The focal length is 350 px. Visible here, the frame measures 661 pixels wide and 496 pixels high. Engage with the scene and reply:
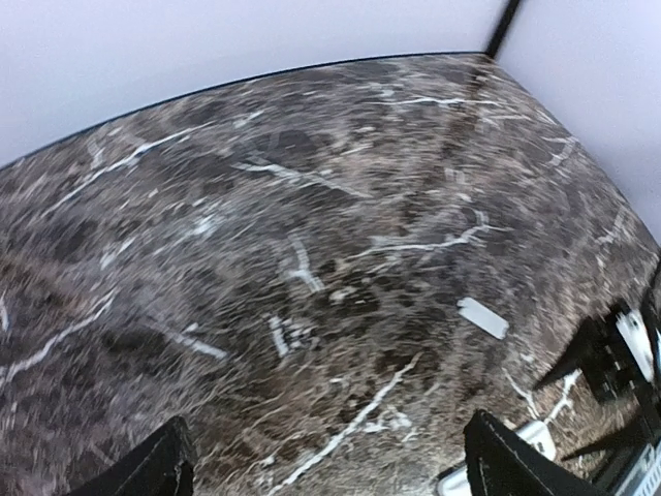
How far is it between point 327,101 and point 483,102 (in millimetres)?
299

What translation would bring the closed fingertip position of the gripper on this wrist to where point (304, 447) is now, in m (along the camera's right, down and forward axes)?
(-0.018, 0.116, 0.179)

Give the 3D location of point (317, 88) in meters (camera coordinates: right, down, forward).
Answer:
(-0.007, -0.250, 0.512)

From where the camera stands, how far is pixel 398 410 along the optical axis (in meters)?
0.295

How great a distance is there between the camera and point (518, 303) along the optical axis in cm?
36.5

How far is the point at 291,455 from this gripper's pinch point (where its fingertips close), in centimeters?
21.3

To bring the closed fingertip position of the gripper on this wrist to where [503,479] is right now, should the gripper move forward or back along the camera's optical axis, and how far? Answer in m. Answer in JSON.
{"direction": "back", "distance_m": 0.026}

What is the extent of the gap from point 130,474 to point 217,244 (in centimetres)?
31.2

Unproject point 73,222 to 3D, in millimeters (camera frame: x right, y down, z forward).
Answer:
(-294, -32, 349)

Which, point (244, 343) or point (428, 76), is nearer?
point (244, 343)

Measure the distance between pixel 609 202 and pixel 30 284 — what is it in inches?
34.60

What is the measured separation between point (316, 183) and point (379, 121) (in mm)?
159

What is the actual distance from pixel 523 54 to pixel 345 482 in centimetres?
91.0

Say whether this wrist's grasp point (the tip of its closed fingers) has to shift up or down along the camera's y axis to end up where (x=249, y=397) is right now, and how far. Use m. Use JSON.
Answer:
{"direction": "down", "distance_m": 0.075}

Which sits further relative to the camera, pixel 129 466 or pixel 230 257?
pixel 230 257

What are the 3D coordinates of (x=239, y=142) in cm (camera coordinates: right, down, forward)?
(-10.7, -13.8, 43.5)

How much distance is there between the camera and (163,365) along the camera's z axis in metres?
0.290

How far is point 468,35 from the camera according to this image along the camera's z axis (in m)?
0.664

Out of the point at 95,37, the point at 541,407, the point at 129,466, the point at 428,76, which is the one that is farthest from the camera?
the point at 428,76

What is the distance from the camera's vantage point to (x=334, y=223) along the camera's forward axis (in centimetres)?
38.9

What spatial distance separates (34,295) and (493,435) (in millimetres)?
424

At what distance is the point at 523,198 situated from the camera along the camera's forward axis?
0.451 meters

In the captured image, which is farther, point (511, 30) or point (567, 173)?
point (511, 30)

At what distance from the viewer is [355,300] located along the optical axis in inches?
13.63

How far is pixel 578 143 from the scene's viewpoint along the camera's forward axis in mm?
564

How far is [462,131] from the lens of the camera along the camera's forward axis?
1.660 ft

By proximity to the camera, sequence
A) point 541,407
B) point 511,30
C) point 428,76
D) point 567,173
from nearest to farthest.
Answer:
point 541,407 → point 567,173 → point 428,76 → point 511,30
